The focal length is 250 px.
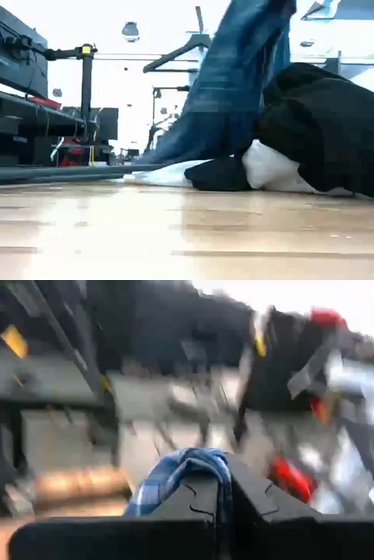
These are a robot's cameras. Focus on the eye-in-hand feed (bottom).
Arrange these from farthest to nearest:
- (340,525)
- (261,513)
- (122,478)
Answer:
(122,478) → (261,513) → (340,525)

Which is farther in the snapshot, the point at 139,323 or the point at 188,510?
the point at 139,323

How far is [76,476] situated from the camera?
0.88m

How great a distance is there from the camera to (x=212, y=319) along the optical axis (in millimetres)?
1127

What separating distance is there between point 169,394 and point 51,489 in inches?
22.75

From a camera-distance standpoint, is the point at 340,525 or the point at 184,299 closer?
the point at 340,525

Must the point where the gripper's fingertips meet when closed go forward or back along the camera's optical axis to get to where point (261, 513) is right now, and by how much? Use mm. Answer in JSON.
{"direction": "back", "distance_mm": 50}

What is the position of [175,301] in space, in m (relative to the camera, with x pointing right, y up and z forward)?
(-0.050, 0.500, 1.057)

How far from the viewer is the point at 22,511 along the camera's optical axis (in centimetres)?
71.8

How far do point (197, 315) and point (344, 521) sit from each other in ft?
3.84

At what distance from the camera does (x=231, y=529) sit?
80mm

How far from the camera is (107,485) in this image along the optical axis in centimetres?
87.4

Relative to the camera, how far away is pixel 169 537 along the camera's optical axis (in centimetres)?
3.5

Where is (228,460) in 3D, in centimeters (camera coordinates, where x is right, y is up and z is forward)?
(1.5, -1.5, 9.2)

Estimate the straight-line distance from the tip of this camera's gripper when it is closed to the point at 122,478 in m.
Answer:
0.87

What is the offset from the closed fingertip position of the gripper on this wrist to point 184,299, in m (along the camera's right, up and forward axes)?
(-0.025, 0.528, 0.952)

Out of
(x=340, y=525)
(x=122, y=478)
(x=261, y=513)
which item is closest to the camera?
(x=340, y=525)

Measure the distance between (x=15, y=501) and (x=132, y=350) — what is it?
0.71m

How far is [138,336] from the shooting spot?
1096 mm

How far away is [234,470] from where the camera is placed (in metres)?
0.08

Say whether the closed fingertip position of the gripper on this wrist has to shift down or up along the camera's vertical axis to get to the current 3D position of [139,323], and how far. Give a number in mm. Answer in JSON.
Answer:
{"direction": "up", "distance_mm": 430}

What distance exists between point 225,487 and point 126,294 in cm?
110.4

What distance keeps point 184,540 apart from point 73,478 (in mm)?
937

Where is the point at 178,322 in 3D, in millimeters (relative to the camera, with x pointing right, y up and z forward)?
(-35, 427, 1098)

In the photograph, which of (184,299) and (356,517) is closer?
(356,517)

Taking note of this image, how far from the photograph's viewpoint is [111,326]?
107.2 cm
